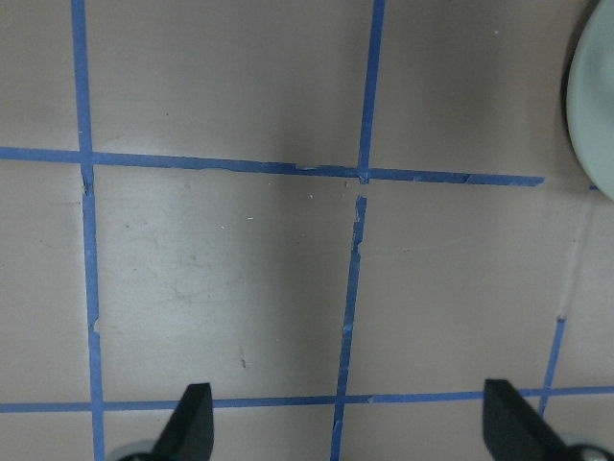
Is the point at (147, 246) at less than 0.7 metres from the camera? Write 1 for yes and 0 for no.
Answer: 1
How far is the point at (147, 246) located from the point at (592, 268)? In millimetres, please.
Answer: 457 millimetres
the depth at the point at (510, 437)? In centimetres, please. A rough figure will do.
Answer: 12 centimetres
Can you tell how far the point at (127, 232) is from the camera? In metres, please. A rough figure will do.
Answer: 0.39 metres
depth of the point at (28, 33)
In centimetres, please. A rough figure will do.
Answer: 34 centimetres
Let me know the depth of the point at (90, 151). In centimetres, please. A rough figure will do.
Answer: 37 centimetres
